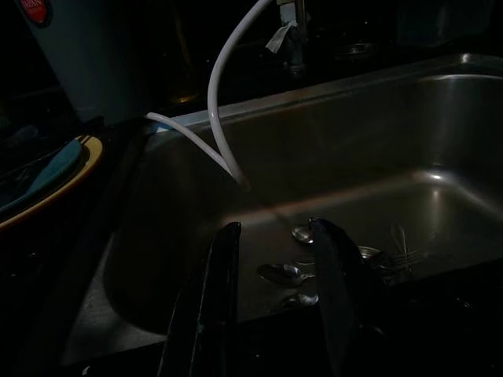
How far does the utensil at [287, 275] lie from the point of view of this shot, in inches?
around 18.2 in
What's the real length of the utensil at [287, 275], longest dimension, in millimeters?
around 70 mm
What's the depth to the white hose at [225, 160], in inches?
around 13.4 in
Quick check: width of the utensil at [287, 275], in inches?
around 1.3 in
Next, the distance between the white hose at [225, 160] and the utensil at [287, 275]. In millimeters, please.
around 217 mm
